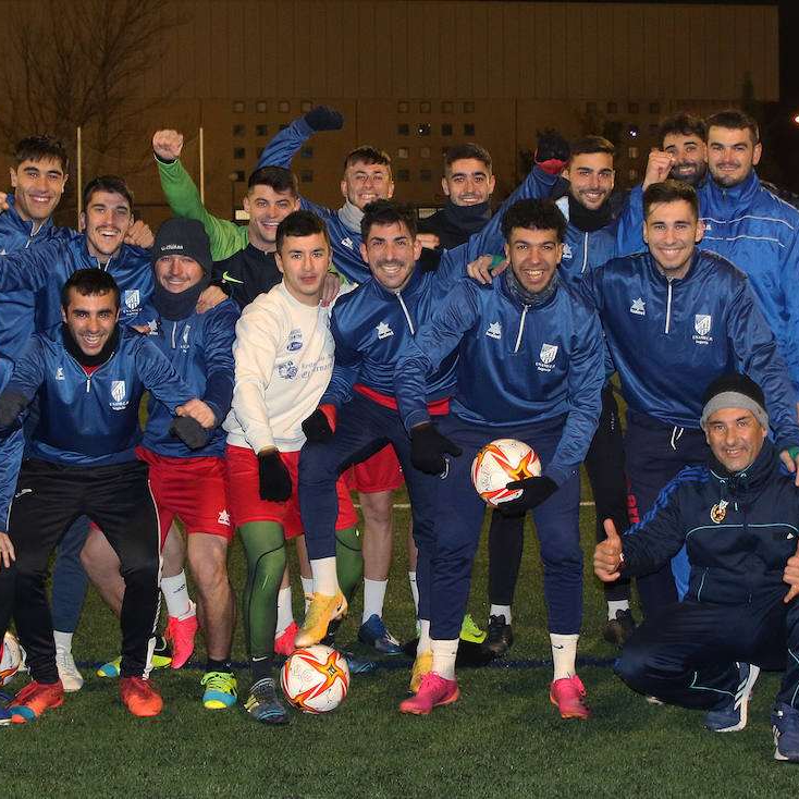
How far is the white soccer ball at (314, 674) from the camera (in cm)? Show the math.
Edge pixels: (280, 679), (349, 678)
Physical span ~ 27.1 cm
Span in pixels = sqrt((349 - 280)**2 + (679 - 678)**2) = 69 px
Focal length ~ 1320 px
Depth = focal length * physical span / span in pixels = 1320 * 27.1 / 69 = 518.4 cm
